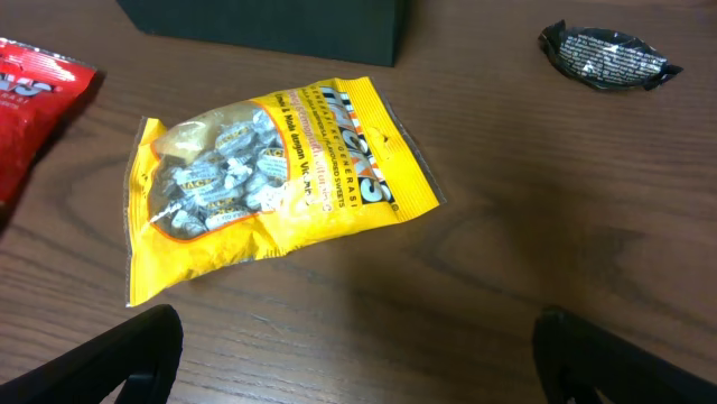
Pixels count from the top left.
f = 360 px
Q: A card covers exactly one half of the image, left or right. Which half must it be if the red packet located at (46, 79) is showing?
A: right
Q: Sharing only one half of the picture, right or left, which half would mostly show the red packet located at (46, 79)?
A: left
